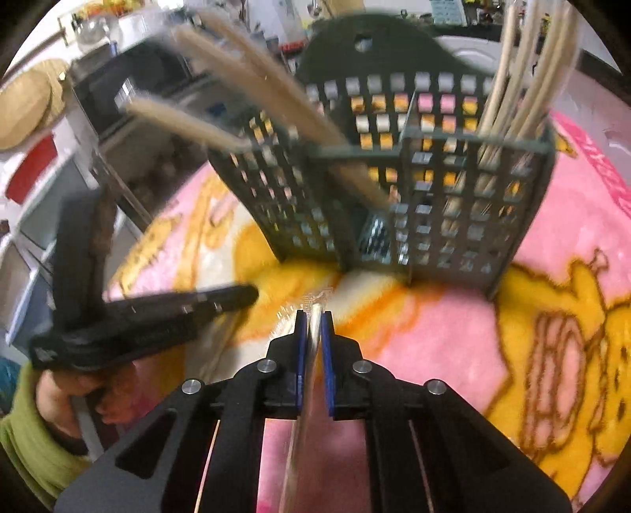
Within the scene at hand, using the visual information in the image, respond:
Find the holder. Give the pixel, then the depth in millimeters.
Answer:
(434, 197), 97 millimeters

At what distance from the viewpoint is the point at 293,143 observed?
0.341ft

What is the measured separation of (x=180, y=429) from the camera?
4.6 cm

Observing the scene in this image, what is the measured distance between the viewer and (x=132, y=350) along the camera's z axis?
0.092 meters

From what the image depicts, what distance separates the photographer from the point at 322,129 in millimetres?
103

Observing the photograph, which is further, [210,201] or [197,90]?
[197,90]

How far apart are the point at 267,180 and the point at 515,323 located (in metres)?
0.180

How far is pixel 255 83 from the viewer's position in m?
0.077

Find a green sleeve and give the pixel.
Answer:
(24,434)

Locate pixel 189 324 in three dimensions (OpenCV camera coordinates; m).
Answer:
(-0.071, 0.037, 0.123)

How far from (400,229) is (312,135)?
0.218ft

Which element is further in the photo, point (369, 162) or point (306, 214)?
point (306, 214)

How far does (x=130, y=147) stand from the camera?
2.689 feet

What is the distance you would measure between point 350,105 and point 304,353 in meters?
0.151

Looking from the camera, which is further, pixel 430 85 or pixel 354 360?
pixel 430 85

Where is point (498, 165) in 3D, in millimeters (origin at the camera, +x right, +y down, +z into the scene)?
(72, -36, 68)

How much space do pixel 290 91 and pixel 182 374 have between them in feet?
0.689

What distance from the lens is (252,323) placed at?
0.577ft

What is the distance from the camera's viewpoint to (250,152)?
12.0cm
